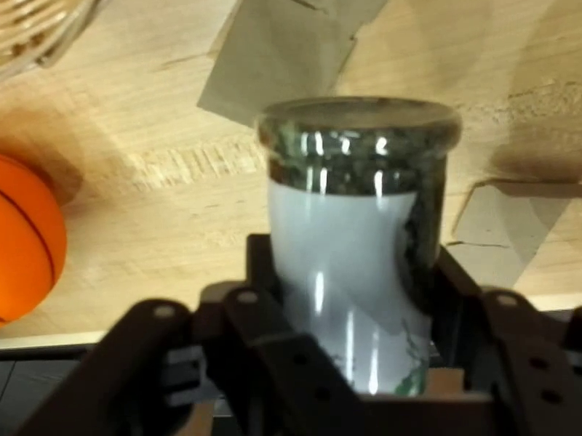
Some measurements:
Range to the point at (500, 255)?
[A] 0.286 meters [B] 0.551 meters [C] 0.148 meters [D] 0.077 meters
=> [A]
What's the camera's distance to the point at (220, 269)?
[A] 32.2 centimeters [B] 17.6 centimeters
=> [A]
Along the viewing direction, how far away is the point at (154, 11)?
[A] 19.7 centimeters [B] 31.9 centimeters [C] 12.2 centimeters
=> [A]
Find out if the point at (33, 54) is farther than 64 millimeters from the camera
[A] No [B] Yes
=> [B]
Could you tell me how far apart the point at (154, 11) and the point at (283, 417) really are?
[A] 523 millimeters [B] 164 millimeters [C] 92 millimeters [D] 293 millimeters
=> [B]
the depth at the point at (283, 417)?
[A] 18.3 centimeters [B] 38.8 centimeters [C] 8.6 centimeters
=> [C]
